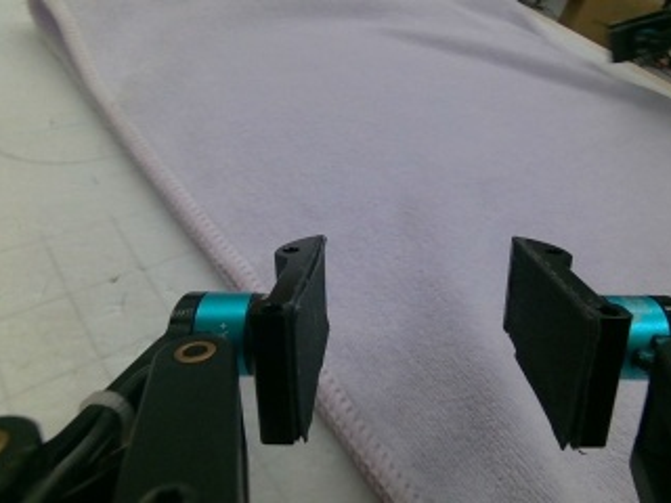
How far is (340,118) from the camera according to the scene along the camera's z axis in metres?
0.230

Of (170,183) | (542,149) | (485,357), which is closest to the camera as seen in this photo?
(485,357)

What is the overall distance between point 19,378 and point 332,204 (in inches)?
4.40

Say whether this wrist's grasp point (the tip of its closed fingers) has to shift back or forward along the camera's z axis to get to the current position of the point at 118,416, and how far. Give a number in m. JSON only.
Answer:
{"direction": "back", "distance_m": 0.048}

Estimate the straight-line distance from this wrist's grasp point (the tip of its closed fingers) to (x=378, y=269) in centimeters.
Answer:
5.0

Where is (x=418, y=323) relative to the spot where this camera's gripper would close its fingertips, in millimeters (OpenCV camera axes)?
(8, 16, 36)

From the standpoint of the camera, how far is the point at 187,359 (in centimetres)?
6.8

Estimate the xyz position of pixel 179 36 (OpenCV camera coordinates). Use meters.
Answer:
(-0.085, -0.118, 0.256)

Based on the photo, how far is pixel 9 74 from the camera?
0.661 feet

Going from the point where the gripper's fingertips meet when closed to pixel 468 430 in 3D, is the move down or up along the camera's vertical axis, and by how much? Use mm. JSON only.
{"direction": "down", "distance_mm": 43}

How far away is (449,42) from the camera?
1.109 feet

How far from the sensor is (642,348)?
0.072m

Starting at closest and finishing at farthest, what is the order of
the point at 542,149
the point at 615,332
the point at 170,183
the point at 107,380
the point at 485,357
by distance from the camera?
the point at 615,332 < the point at 107,380 < the point at 485,357 < the point at 170,183 < the point at 542,149

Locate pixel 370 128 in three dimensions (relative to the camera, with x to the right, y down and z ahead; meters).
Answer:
(0.018, -0.061, 0.228)

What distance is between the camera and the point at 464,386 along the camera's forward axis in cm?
13.5

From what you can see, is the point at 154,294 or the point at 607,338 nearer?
the point at 607,338

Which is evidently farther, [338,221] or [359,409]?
[338,221]

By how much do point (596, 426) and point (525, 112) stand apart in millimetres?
254

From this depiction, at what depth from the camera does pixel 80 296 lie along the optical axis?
134 millimetres

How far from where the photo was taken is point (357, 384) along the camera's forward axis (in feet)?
0.426

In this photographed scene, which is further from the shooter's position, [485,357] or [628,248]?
[628,248]

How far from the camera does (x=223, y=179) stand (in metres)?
0.180

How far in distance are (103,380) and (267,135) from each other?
0.126m

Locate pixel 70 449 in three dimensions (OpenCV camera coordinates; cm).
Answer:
(-3.3, 2.5, 6.0)

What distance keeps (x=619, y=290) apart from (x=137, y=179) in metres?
0.194

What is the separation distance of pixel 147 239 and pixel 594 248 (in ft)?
0.596

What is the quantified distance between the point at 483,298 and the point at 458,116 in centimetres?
13.5
